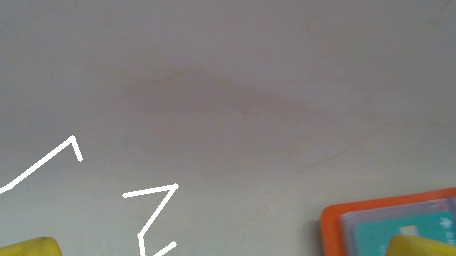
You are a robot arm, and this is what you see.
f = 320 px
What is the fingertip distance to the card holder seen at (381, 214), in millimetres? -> 98
